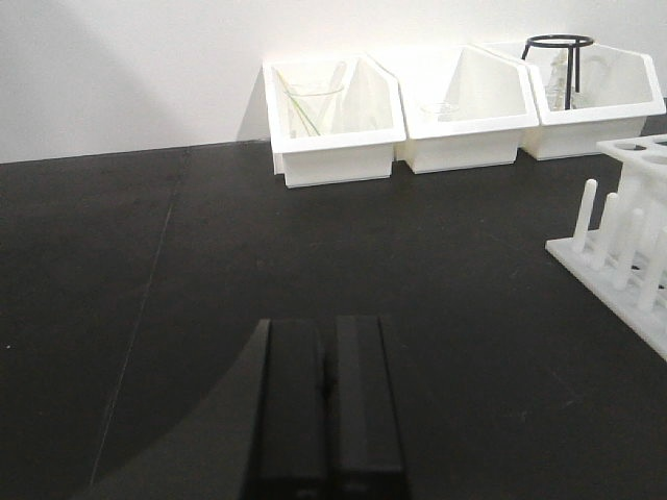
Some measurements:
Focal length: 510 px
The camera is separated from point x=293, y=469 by 7 cm.
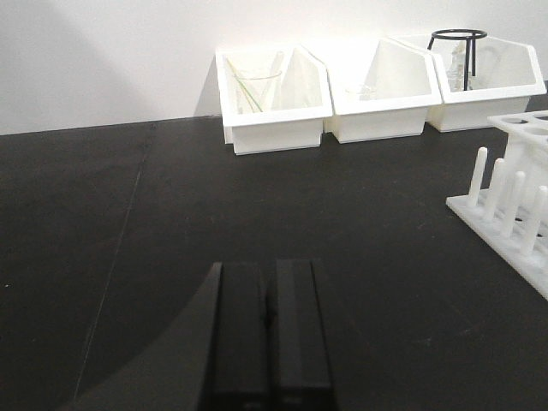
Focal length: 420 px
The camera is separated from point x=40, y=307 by 36 cm.
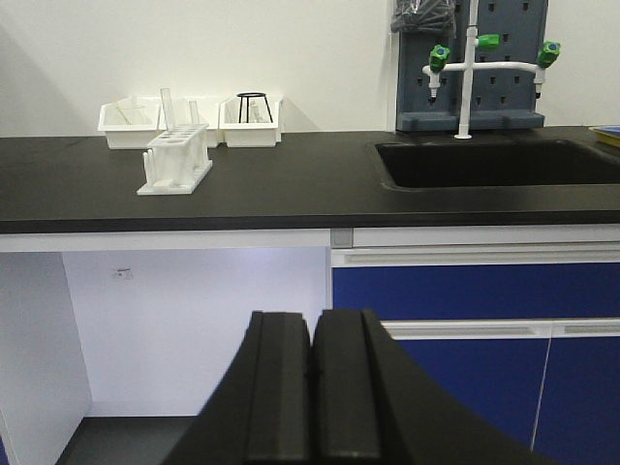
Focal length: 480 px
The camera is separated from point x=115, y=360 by 132 cm.
